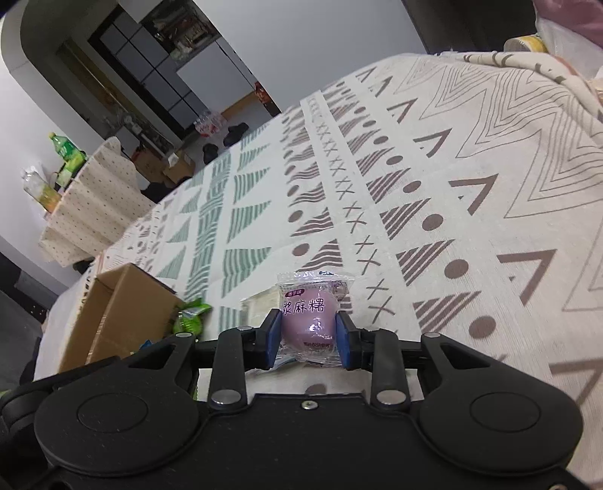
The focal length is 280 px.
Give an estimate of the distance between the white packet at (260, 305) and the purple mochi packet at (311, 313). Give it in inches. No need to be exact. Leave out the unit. 4
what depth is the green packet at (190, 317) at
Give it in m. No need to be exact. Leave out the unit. 0.27
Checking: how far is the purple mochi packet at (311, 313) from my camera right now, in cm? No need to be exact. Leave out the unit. 13
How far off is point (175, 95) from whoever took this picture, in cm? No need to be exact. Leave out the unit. 263
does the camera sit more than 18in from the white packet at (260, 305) Nope.
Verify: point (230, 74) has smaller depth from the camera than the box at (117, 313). Nope.
